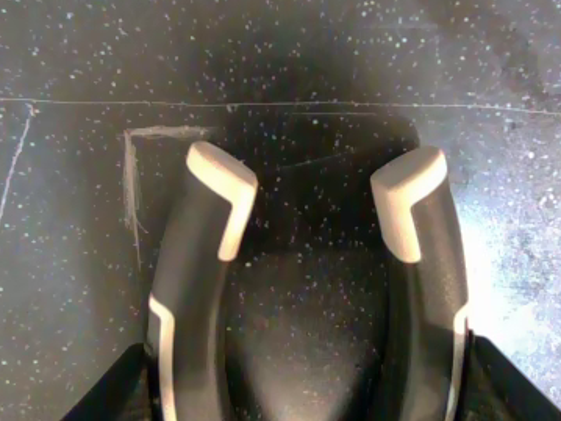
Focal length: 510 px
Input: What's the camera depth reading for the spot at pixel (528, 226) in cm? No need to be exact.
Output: That's 10 cm.
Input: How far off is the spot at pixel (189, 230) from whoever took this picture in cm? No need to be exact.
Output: 8 cm, roughly.
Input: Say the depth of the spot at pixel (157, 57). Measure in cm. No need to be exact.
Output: 9 cm.
